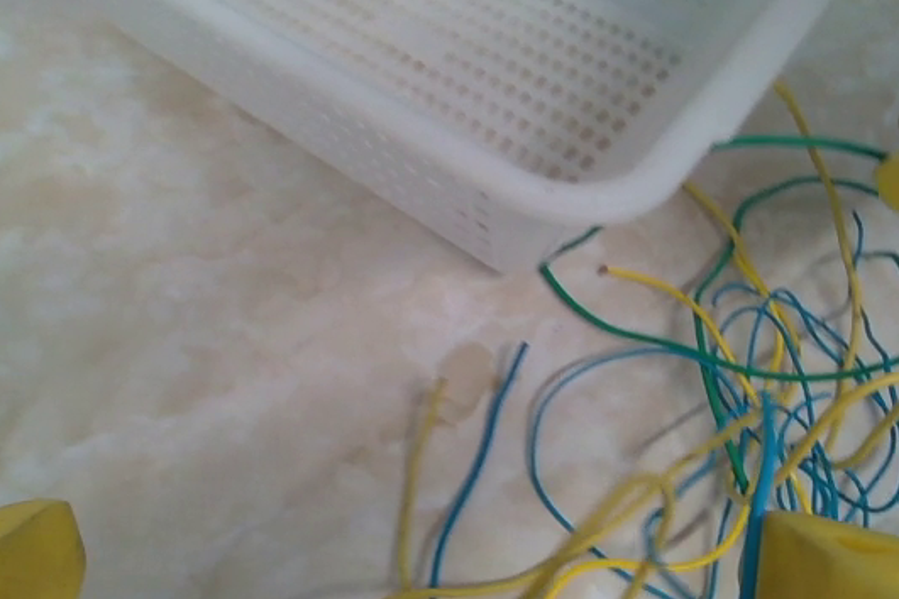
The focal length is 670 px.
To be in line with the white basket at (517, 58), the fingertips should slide 0.057 m right.
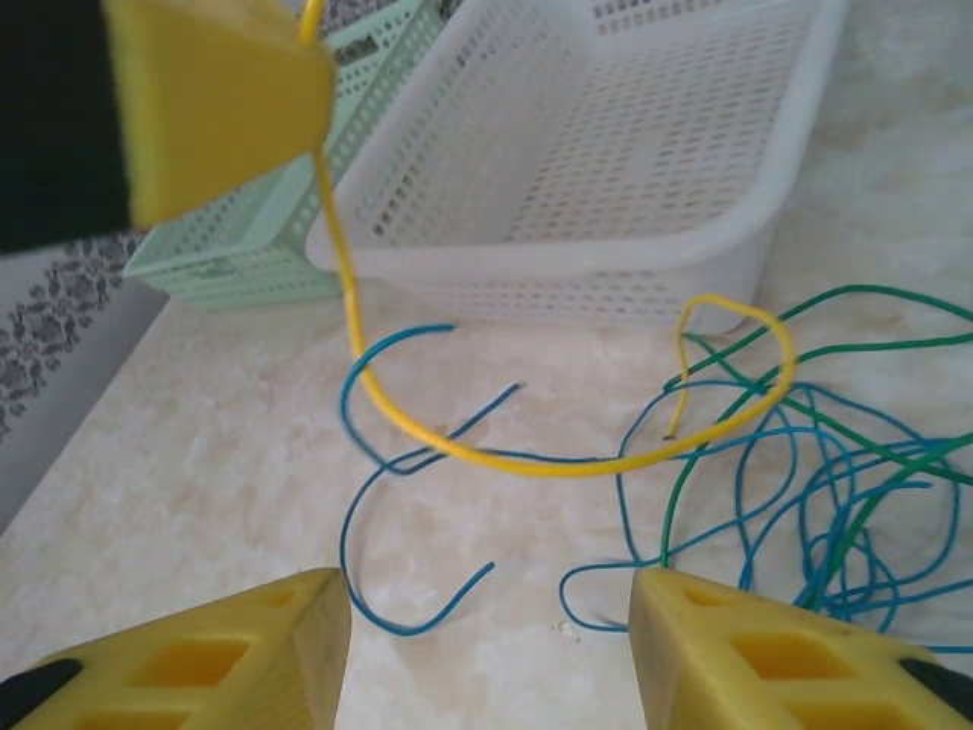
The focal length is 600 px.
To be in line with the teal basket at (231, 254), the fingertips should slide 0.201 m left.
